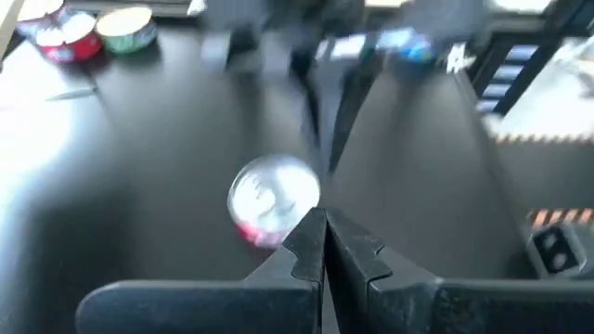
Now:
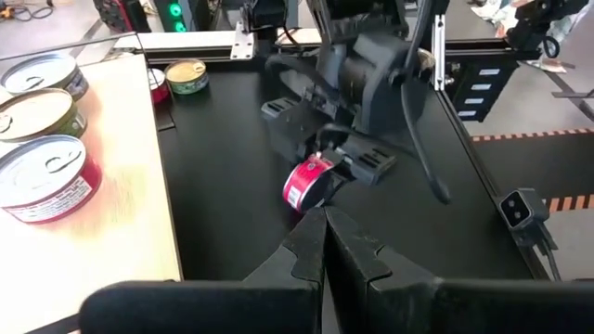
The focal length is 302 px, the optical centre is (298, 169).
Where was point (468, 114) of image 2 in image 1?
[488, 105]
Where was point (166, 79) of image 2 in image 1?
[95, 29]
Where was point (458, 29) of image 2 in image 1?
hidden
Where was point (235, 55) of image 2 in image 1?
[194, 9]
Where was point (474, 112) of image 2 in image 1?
[496, 103]
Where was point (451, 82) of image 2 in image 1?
[471, 61]
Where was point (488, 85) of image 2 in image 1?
[519, 69]
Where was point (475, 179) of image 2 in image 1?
[496, 195]
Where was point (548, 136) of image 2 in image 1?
[571, 139]
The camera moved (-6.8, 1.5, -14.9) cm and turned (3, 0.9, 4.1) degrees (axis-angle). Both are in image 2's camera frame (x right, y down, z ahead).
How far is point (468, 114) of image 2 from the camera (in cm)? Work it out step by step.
Same point in image 1: (488, 105)
Lens distortion: small
Corrected for the turn = (488, 105) rotated by (-3, -0.9, -4.1) degrees = (475, 109)
Disparity in x = 475 - 468 = 7 px, too small to triangulate
Depth ≈ 82.9 cm
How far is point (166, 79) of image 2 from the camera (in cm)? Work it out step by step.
Same point in image 1: (95, 29)
Lens distortion: small
Corrected for the turn = (95, 29) rotated by (-3, -0.9, -4.1) degrees = (84, 61)
Disparity in x = 84 - 166 = -82 px
Pixels from centre = 84 - 298 = -214 px
Depth = (focal length · move right - pixels from centre · move ahead) / disparity = (302 · (-6.8) - (-214) · (-14.9)) / (-82) = (-2053.6 - 3188.6) / (-82) = -5242.2 / (-82) = 63.9 cm
